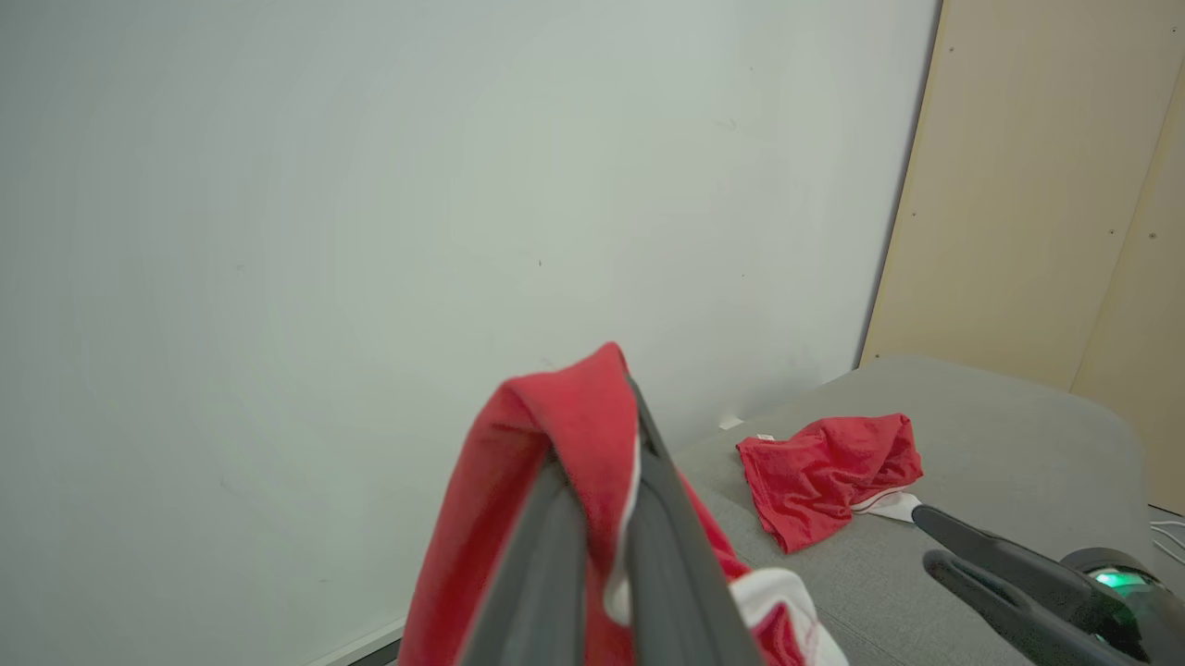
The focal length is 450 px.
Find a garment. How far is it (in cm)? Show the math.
Pixel: (833, 473)
Edge pixels: (754, 499), (917, 454)
Span in the image = √((917 - 754)² + (499 - 454)²) = 169 px
Actual span ≈ 19.3 cm
Depth = focal length · actual span / span in the image = 450 · 19.3 / 169 = 51.4 cm
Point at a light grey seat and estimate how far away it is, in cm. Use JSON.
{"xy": [1030, 454], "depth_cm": 65.6}
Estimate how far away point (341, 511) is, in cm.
57.7
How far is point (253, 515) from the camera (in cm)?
50.8
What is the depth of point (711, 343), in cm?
102.6
